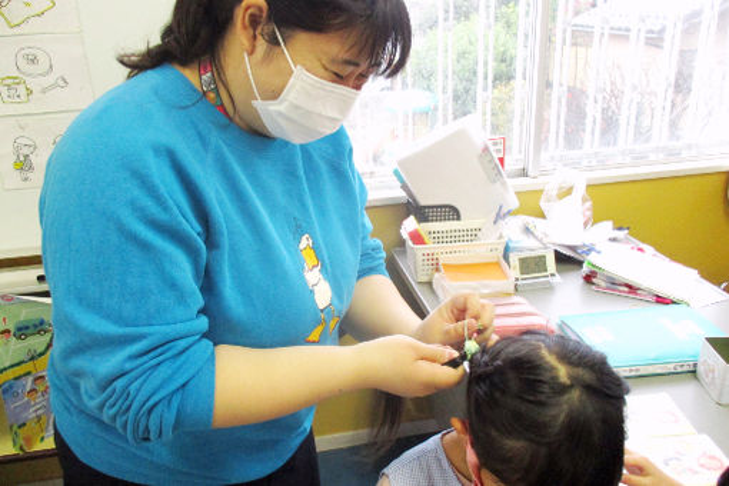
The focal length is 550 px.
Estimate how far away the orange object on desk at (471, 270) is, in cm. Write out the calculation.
Edge pixels: (443, 273), (506, 271)
Actual size across the view ≈ 19.7 cm
Size in the image = sqrt((506 - 443)^2 + (273 - 271)^2) = 63 px
Distance from the camera = focal length * actual size / size in the image = 550 * 19.7 / 63 = 172.0 cm
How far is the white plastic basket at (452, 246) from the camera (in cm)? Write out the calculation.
Edge pixels: (405, 250), (503, 251)
Actual size across the view ≈ 31.5 cm
Size in the image = sqrt((503 - 405)^2 + (251 - 250)^2) = 98 px
Distance from the camera = focal length * actual size / size in the image = 550 * 31.5 / 98 = 176.8 cm
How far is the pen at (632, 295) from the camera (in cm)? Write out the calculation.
Edge pixels: (591, 286), (674, 302)
Actual size across the view ≈ 25.2 cm
Size in the image = sqrt((674 - 591)^2 + (302 - 286)^2) = 85 px
Distance from the camera = focal length * actual size / size in the image = 550 * 25.2 / 85 = 163.1 cm
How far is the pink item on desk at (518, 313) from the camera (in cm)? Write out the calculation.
Edge pixels: (494, 332), (551, 324)
Actual size across the view ≈ 15.2 cm
Size in the image = sqrt((551 - 494)^2 + (332 - 324)^2) = 58 px
Distance from the camera = focal length * actual size / size in the image = 550 * 15.2 / 58 = 144.1 cm
